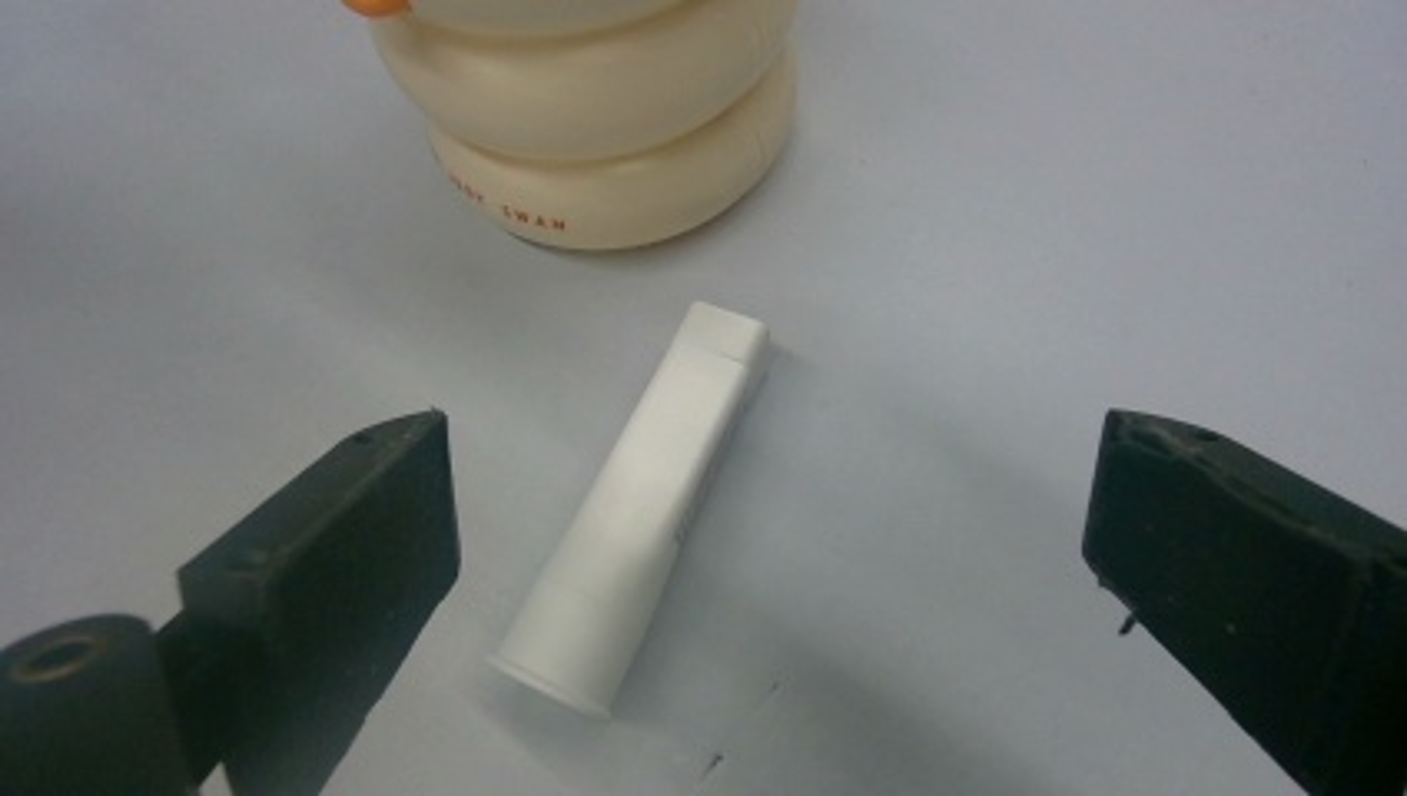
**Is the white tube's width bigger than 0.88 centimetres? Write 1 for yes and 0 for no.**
1

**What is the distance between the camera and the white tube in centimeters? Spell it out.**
Fourteen centimetres.

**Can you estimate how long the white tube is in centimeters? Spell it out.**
Nine centimetres.

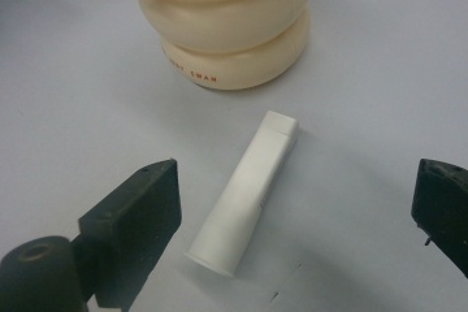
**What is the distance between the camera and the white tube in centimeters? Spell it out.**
Fourteen centimetres.

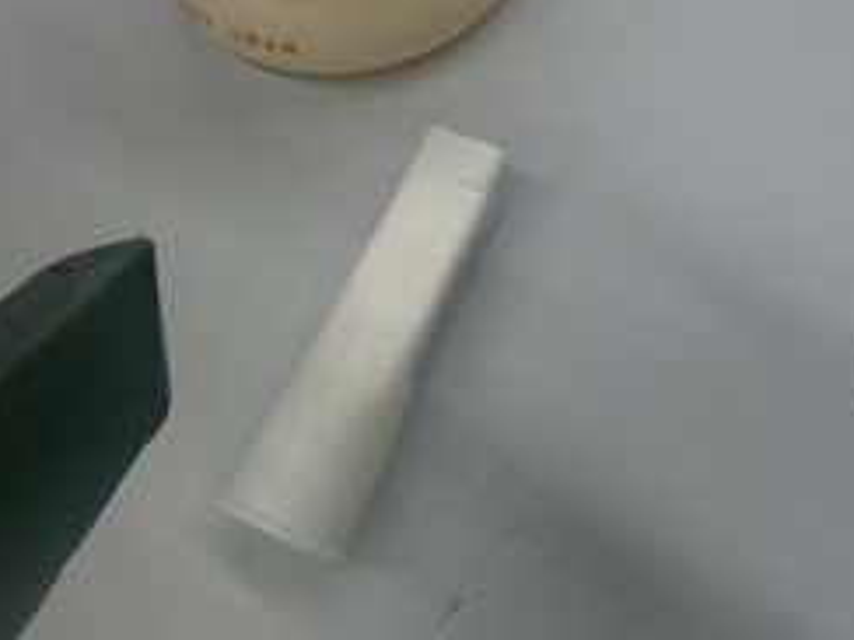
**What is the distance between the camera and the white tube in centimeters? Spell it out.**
Fourteen centimetres.

